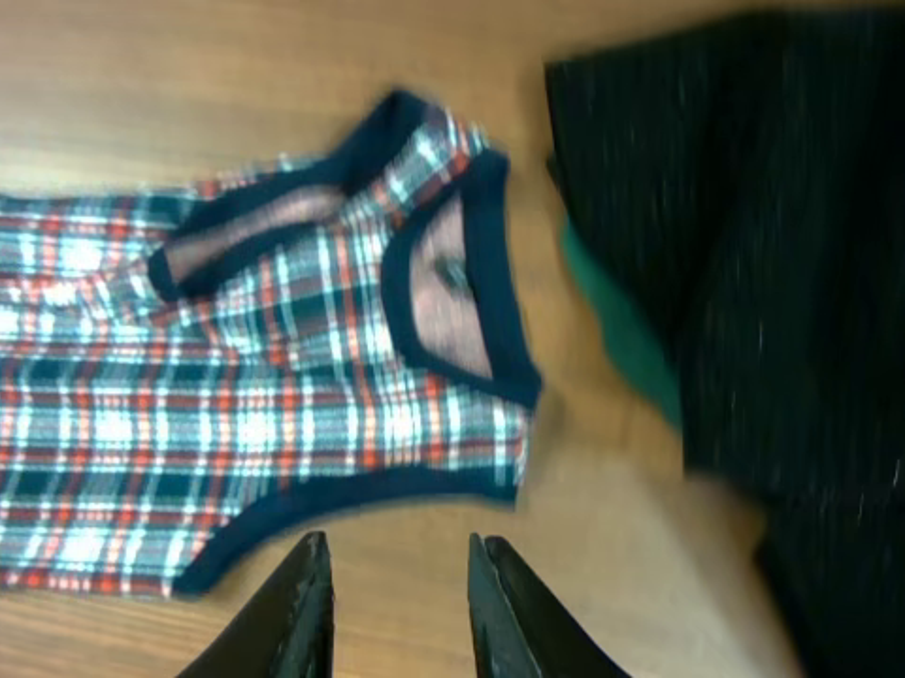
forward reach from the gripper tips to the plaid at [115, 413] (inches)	10.1
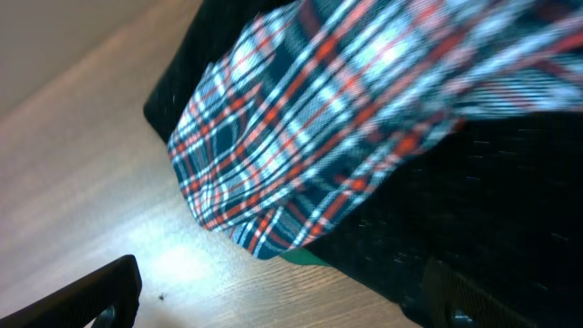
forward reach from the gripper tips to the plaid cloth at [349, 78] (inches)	2.7
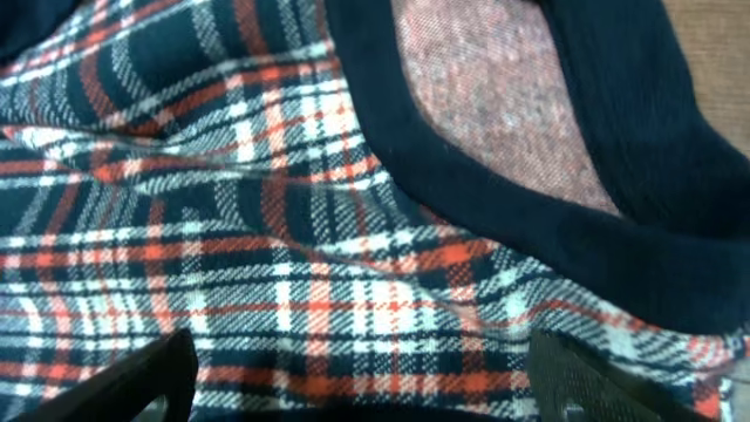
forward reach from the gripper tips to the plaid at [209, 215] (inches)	1.2
